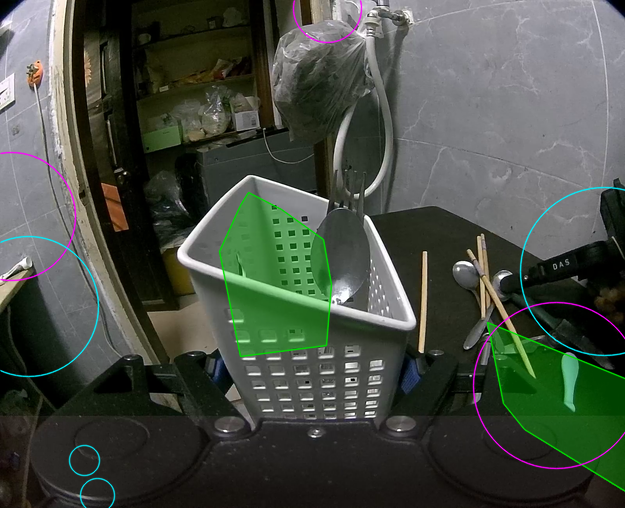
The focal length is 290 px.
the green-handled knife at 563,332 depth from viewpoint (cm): 22
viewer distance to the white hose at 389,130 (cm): 64
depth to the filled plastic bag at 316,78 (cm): 48
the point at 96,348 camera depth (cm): 71
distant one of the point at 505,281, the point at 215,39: point at 215,39
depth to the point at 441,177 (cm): 58
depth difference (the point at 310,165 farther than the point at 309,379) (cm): 96
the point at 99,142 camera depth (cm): 105
